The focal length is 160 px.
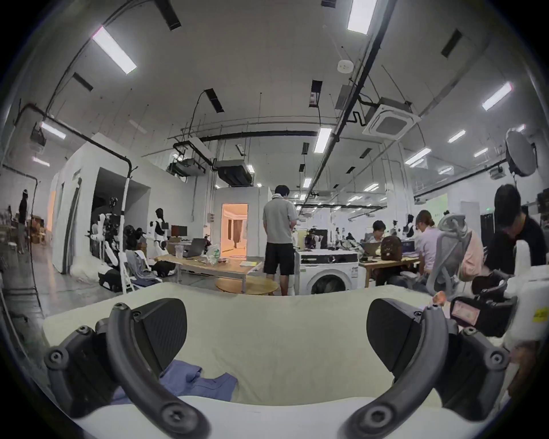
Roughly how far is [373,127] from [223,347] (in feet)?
13.148

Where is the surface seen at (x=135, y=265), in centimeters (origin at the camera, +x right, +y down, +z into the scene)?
(-170.8, 55.4, 147.5)

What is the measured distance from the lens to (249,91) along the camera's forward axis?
12.786 feet

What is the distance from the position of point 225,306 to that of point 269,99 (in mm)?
5533

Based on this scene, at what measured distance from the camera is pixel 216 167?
5.210m

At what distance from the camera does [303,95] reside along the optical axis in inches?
158.21

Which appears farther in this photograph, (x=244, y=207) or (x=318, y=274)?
(x=244, y=207)

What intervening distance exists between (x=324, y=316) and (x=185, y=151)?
20.829 feet

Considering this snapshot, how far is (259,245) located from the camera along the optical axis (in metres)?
6.359

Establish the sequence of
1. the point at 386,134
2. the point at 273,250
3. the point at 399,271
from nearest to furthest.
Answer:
1. the point at 399,271
2. the point at 273,250
3. the point at 386,134

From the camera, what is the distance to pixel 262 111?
4801 mm

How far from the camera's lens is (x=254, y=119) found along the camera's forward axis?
5.193m

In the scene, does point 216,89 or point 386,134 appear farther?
point 216,89

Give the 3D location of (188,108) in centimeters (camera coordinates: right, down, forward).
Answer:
(-300.1, -389.2, 426.9)

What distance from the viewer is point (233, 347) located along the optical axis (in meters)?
0.468

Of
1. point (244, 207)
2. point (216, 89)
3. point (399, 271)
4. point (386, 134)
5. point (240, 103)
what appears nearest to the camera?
point (399, 271)

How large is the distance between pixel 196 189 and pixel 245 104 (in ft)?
12.064

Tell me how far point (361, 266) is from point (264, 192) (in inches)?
220.97

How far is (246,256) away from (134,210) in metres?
4.433

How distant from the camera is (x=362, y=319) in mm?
640

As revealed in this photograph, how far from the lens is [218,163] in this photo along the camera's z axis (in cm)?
520.3

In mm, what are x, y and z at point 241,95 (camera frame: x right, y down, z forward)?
(-1041, -3888, 4029)

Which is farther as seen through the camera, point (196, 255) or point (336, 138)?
point (336, 138)
